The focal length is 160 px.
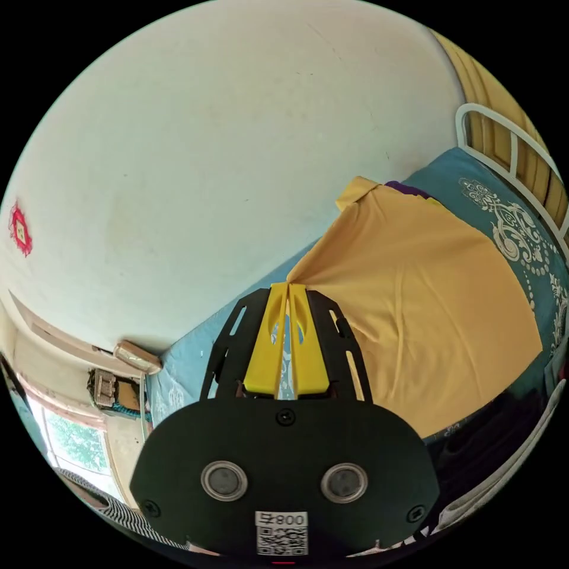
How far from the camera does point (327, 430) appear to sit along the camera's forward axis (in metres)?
0.041

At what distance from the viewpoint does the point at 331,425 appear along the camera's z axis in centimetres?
4.2
